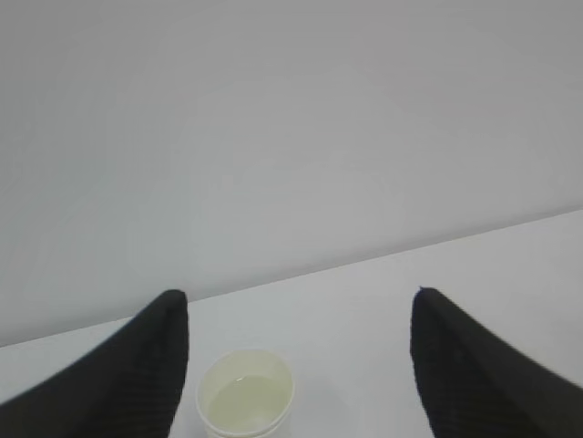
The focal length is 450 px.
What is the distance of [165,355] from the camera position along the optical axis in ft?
0.33

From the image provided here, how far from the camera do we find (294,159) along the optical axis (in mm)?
513

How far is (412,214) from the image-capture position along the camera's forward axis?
61.3cm

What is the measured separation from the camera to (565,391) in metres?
0.07

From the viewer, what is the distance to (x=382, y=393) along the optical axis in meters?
0.41

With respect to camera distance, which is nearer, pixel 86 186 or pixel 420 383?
pixel 420 383

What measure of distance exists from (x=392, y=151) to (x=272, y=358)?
30.8cm

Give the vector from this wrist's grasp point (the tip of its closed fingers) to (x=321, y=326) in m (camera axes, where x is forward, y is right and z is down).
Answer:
(0.377, 0.030, 0.100)

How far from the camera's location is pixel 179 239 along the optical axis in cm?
52.0

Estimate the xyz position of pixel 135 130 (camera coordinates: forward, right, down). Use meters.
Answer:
(0.443, -0.154, -0.072)

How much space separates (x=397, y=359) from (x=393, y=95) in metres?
0.28

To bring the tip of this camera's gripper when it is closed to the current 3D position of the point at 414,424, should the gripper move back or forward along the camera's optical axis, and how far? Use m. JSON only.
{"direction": "forward", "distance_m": 0.260}

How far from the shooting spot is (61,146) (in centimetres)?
43.0

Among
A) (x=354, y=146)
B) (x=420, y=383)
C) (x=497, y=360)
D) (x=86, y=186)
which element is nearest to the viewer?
(x=497, y=360)

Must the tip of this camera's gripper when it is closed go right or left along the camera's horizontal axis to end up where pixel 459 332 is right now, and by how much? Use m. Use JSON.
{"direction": "right", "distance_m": 0.032}

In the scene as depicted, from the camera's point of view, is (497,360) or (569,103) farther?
(569,103)

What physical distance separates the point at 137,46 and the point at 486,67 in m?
0.39

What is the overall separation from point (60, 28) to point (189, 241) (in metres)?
0.25

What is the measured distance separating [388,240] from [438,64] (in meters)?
0.24

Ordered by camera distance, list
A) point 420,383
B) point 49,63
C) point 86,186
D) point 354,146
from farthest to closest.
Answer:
point 354,146
point 86,186
point 49,63
point 420,383

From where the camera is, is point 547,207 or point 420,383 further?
point 547,207

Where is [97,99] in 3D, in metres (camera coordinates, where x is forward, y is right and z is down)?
(0.418, -0.179, -0.097)

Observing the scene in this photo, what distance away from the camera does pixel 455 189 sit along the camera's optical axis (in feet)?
2.01

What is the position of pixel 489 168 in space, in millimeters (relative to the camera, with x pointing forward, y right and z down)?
(613, 269, -49)

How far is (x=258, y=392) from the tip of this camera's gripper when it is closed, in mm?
258

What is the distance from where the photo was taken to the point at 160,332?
9.8 cm

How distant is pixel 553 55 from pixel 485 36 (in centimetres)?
11.1
